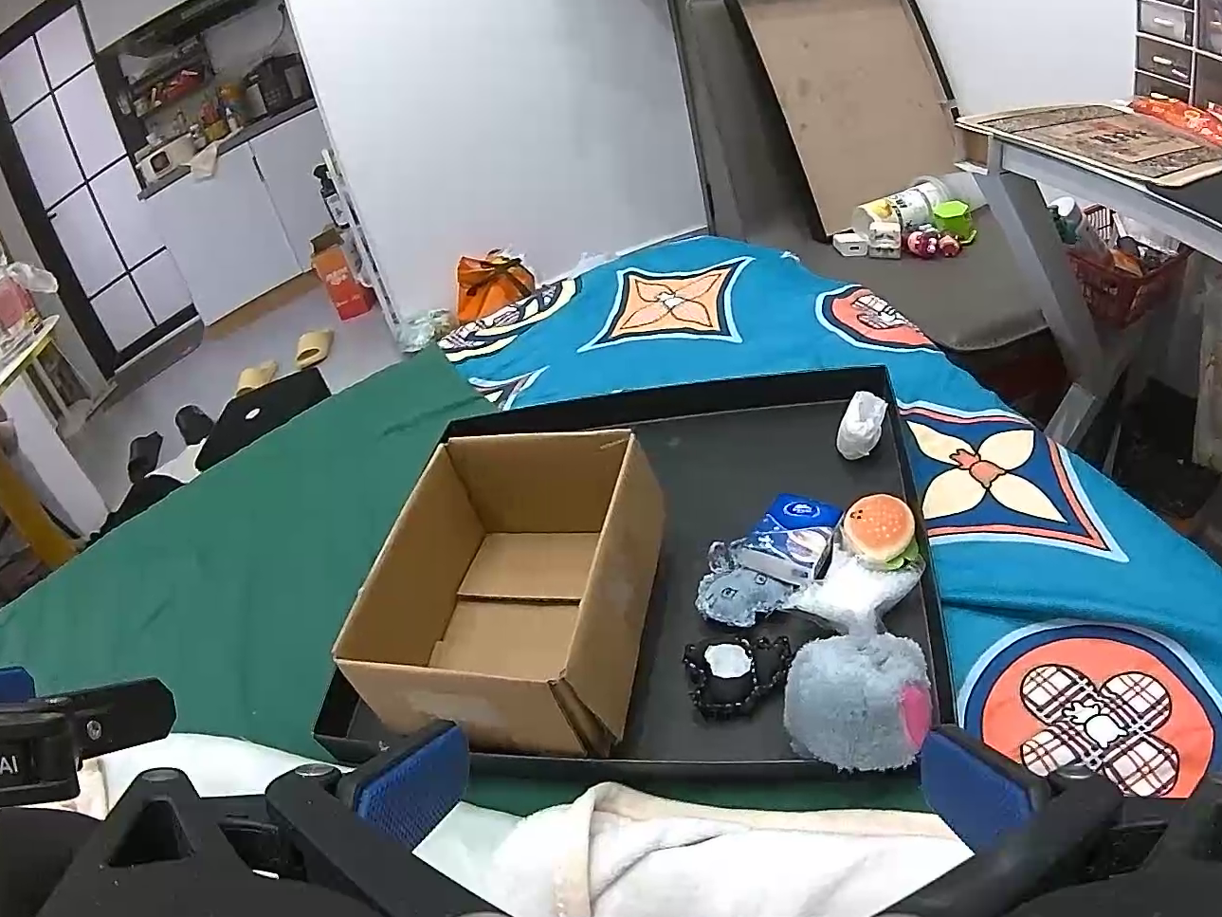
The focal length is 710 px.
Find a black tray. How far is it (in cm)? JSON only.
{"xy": [731, 445], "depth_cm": 58.4}
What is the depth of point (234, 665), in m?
0.530
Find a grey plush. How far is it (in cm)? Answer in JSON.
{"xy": [858, 705], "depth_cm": 33.2}
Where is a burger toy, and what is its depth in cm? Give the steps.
Location: (878, 529)
Endpoints: (846, 511), (913, 545)
Size in the image = √((913 − 846)² + (545 − 511)²) = 75 px
Actual size ≈ 5.2 cm
Distance from the camera = focal length × actual size / size in the image = 710 × 5.2 / 75 = 49.2 cm
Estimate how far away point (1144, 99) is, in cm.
51.0
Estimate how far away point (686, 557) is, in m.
0.514
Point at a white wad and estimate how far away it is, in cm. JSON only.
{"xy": [848, 592], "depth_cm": 43.5}
